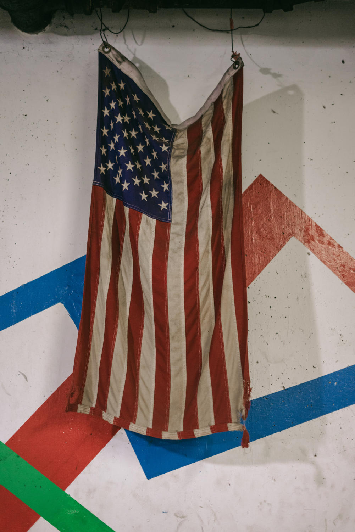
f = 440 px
So how long's the american flag seen at 164,265? Measure in m.
Answer: 1.46
Let me know the depth of the american flag seen at 164,265. Measure in m.
Answer: 1.67
